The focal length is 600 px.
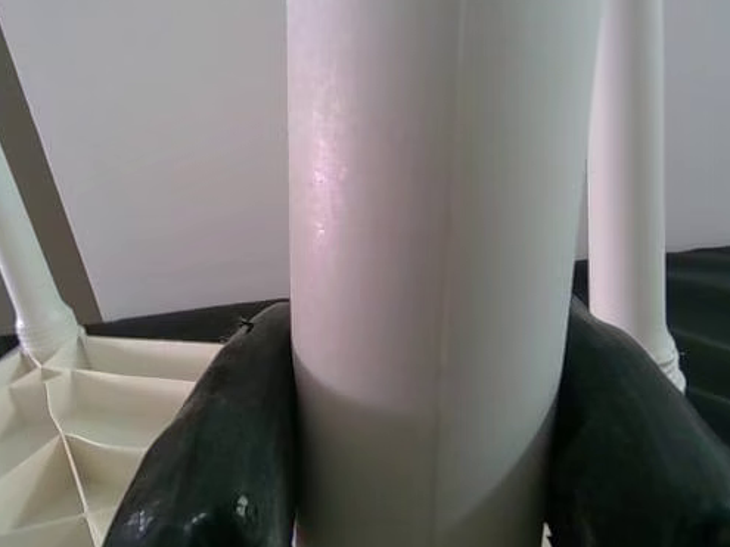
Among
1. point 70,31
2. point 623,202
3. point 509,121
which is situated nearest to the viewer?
point 509,121

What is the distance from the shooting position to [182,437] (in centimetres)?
6.2

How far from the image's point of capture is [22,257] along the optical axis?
514mm

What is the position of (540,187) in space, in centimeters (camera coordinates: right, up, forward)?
(1.8, 0.9, 6.1)

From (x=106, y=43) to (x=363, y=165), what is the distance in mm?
574

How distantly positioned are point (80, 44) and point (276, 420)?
592 millimetres

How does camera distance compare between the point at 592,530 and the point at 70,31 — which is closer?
the point at 592,530

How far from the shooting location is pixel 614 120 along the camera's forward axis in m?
0.257

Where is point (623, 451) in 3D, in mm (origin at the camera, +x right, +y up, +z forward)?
(26, -18, 60)

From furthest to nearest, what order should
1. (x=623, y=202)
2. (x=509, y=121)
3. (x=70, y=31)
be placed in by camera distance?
(x=70, y=31), (x=623, y=202), (x=509, y=121)

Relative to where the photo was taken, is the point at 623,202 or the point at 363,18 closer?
the point at 363,18

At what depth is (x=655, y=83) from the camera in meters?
0.257

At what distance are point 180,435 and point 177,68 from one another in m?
0.544

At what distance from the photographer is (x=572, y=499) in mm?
64

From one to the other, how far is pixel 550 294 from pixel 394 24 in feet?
0.105

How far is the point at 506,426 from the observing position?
6.5 centimetres

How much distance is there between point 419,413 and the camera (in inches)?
2.49

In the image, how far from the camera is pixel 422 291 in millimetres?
61

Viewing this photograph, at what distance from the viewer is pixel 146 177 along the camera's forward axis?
0.578 meters

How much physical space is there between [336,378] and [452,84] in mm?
33

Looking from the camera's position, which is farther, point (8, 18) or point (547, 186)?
point (8, 18)

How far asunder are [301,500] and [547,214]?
4.6 centimetres

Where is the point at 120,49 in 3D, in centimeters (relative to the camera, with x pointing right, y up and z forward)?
(-22.5, 20.6, 54.3)
